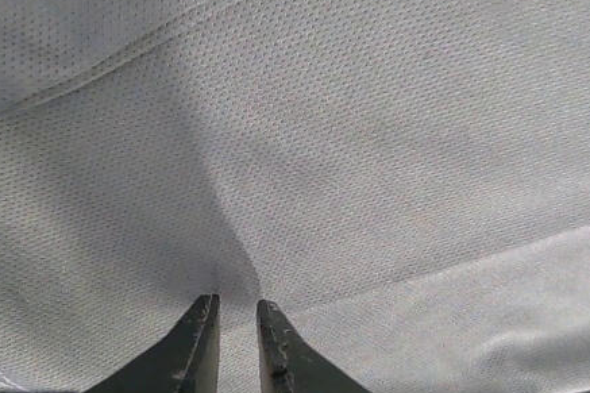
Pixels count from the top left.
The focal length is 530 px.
Q: Where along the depth axis is the grey cloth located at column 394, row 127, counting from the camera?
A) 57 cm
B) 13 cm
C) 27 cm
D) 120 cm
A: B
Q: sideways move needed to align with the grey cloth located at column 394, row 127?
A) 4 cm right
B) 4 cm left
A: A
